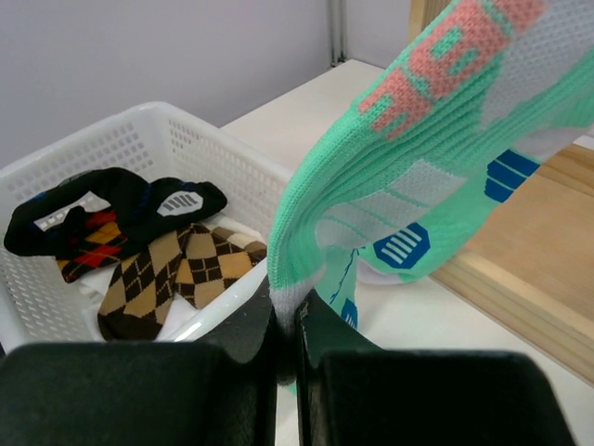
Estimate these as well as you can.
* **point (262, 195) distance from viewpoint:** 39 cm
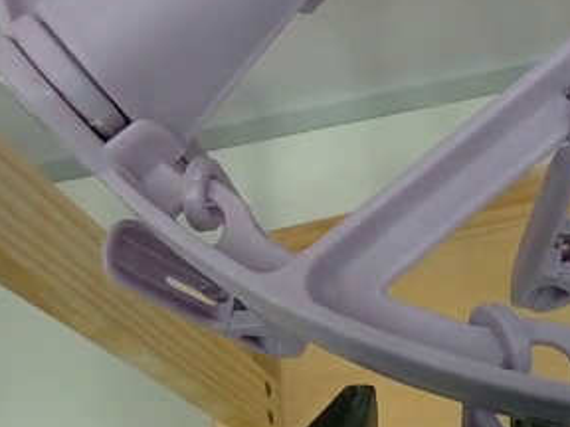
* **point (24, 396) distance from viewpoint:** 63 cm
